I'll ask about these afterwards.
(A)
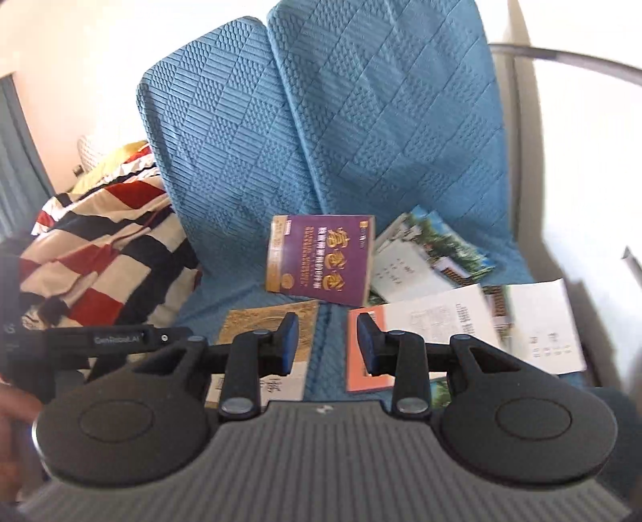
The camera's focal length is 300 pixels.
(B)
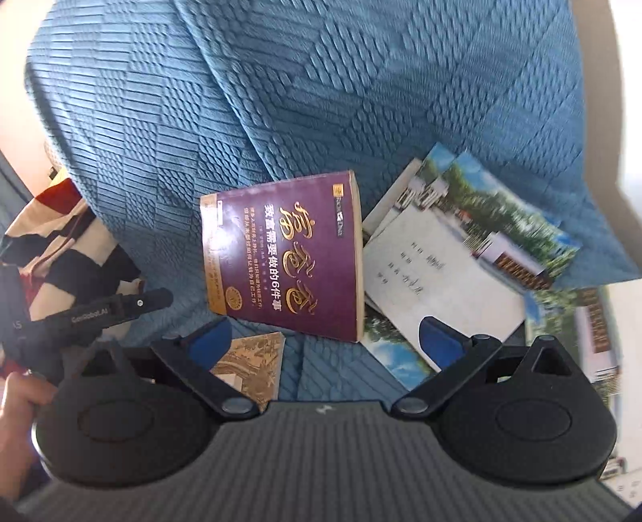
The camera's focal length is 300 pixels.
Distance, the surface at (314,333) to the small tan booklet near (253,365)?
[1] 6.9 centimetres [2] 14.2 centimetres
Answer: 1
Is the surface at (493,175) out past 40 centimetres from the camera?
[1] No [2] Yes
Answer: 1
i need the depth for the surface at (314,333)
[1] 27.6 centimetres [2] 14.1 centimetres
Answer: 1
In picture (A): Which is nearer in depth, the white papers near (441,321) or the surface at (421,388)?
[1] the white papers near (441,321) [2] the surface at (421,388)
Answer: 2
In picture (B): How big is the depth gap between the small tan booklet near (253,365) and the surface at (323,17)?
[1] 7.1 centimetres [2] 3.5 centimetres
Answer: 1
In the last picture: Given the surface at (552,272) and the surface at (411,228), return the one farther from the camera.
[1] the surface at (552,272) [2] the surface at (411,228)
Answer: 2
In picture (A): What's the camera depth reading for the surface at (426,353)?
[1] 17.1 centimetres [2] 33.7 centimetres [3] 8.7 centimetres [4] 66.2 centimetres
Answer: 3
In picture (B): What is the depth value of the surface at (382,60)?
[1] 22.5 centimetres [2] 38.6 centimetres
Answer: 1
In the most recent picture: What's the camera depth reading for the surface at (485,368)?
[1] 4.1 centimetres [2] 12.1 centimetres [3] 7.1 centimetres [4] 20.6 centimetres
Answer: 3
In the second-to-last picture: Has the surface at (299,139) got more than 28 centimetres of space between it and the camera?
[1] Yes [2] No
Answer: 1
